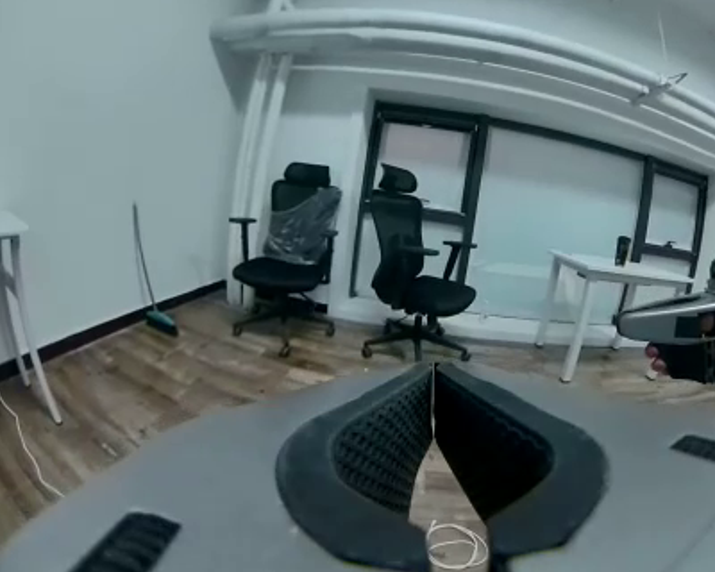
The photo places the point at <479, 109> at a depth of 1.7 m.
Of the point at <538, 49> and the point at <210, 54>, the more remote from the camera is the point at <210, 54>.
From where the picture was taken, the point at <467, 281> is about 2.3 m away.
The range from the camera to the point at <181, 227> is 2.0 m.
